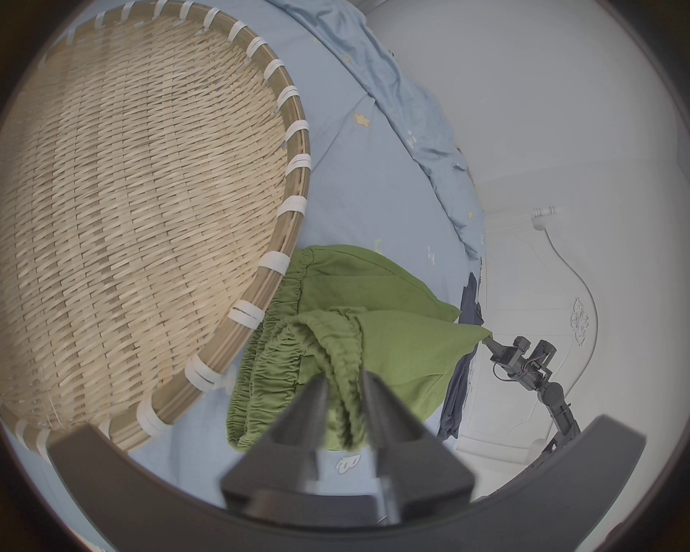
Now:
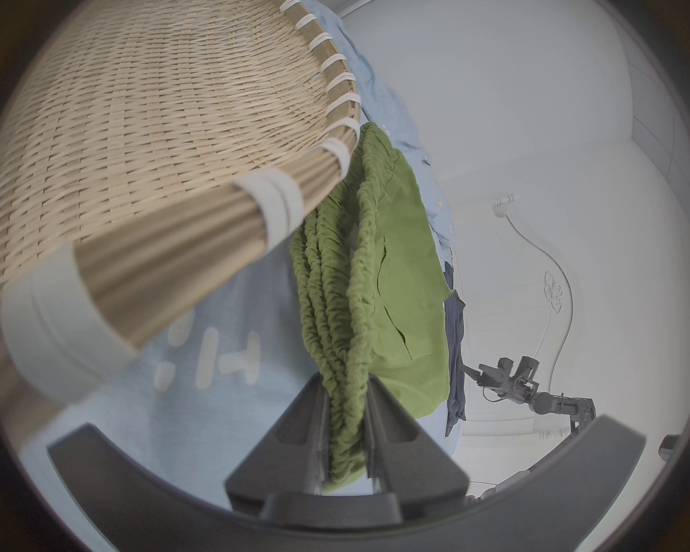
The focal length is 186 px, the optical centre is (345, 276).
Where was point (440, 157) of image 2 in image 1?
[482, 157]
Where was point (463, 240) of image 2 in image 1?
[496, 250]
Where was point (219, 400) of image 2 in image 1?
[209, 404]
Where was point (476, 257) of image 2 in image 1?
[507, 270]
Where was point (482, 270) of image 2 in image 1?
[511, 285]
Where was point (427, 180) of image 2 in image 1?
[457, 190]
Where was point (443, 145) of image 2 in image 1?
[486, 144]
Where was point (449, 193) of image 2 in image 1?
[489, 196]
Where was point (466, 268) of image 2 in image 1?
[494, 281]
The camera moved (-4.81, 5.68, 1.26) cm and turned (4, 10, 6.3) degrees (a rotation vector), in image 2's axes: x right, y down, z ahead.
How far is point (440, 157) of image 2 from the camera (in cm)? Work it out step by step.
Same point in image 1: (482, 157)
Lens distortion: too large to triangulate
Depth by eye ≈ 131.5 cm
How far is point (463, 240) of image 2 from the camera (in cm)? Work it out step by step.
Same point in image 1: (496, 250)
Lens distortion: too large to triangulate
Depth by eye ≈ 109.2 cm
